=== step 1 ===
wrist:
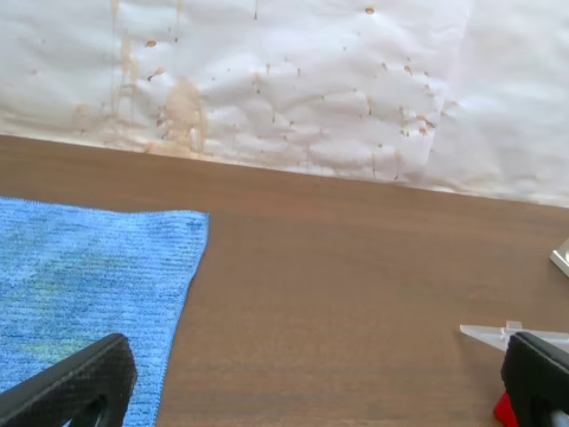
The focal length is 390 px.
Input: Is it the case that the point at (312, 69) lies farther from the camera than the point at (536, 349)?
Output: Yep.
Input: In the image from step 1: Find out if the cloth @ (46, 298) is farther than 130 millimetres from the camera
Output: Yep.
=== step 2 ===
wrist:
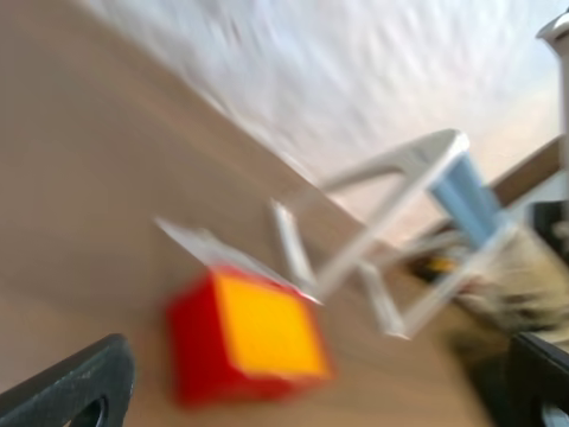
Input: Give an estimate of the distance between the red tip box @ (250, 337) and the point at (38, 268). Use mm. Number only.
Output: 145
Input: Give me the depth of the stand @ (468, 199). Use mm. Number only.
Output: 526
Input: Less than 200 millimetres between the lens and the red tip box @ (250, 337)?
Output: Nope.
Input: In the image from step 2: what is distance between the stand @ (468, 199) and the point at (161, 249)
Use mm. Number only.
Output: 413
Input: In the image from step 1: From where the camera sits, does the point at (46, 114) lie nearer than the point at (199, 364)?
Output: Nope.
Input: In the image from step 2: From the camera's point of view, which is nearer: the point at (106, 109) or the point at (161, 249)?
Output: point at (161, 249)
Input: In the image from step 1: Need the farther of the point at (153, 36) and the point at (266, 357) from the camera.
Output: point at (153, 36)
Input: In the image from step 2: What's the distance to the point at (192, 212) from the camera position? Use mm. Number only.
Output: 419
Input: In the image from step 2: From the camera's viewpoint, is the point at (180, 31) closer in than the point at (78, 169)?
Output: Nope.
